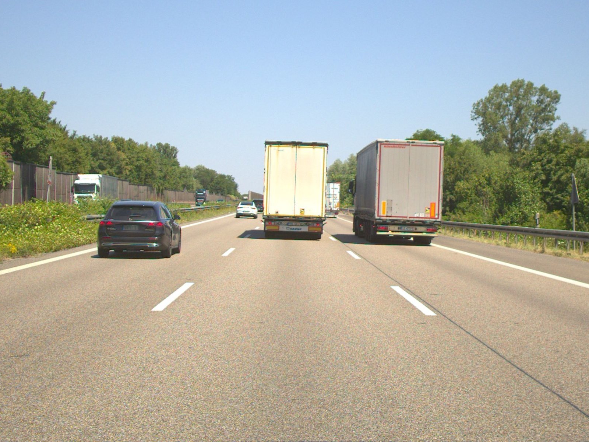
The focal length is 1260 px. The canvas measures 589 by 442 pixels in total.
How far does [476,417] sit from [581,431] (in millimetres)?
850

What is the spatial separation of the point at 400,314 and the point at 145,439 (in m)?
9.59

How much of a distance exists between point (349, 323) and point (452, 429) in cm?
738

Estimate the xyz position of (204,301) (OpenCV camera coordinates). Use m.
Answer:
(-1.35, 1.20, 18.94)

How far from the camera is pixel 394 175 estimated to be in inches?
1836

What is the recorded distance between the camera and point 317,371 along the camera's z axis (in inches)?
447

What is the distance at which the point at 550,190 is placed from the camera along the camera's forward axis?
73467 mm

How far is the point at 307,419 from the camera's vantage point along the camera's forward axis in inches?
350

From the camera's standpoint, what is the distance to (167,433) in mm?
8349

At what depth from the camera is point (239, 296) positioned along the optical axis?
65.8ft

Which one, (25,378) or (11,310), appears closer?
(25,378)

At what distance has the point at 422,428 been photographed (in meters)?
8.67

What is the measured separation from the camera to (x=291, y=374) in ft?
36.7

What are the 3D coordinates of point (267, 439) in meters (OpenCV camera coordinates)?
(-0.17, 1.39, 8.10)

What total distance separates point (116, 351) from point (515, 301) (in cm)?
924

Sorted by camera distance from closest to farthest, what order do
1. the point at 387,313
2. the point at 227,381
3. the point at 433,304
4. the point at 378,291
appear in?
the point at 227,381 < the point at 387,313 < the point at 433,304 < the point at 378,291

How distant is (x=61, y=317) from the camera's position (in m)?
16.4

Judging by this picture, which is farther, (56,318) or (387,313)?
(387,313)

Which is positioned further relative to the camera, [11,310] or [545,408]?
[11,310]

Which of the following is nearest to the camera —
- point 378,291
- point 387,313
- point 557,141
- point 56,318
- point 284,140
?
point 56,318

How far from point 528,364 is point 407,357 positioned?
1.24m

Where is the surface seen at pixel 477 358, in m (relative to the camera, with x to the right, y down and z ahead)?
(1.82, 1.36, 12.51)

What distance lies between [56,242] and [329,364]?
2406 centimetres
